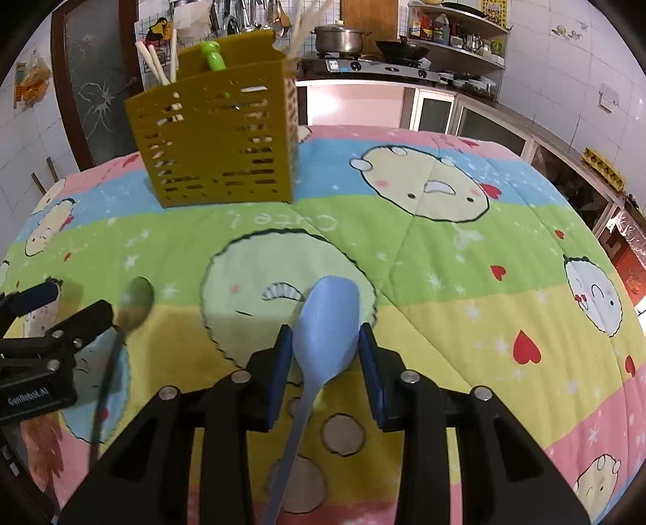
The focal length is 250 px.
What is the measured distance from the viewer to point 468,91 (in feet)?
3.85

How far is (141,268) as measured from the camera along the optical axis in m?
0.17

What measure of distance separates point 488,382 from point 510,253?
0.12 m

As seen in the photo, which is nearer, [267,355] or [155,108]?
[267,355]

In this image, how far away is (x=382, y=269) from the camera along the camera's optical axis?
0.551 ft

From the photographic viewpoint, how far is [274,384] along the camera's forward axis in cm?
7.6

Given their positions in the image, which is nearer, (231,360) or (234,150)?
(231,360)

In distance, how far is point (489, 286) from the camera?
0.496ft

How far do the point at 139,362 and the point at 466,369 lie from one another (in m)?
0.20

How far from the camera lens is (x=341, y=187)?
0.762ft

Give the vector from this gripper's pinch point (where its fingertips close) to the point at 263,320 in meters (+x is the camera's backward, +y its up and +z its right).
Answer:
(-0.014, 0.003, -0.038)

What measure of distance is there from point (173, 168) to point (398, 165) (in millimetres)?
237

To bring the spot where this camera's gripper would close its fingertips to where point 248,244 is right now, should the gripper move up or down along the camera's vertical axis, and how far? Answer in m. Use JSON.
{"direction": "up", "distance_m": 0.052}

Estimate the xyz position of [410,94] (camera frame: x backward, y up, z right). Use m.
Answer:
(-1.026, 0.898, 0.456)

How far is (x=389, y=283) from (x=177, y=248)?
0.17 meters

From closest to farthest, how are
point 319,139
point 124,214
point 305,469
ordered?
point 305,469 < point 124,214 < point 319,139

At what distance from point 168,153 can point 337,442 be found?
0.841ft

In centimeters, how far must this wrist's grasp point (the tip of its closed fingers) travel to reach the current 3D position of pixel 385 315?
4.1

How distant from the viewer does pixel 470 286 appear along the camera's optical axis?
0.15m

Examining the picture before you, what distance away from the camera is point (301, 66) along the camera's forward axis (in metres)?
1.07

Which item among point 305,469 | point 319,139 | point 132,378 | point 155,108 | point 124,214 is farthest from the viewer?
point 319,139

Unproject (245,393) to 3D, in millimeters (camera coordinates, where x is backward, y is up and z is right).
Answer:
(-69, -41, -25)

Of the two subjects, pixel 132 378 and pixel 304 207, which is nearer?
pixel 132 378

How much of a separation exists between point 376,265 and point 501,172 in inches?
10.52

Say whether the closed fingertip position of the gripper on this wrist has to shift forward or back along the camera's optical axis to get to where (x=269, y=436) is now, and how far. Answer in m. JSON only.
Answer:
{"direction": "back", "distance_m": 0.028}

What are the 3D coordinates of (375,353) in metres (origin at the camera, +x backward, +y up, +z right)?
(-0.092, -0.034, 0.020)

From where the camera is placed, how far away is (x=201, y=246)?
18.3cm
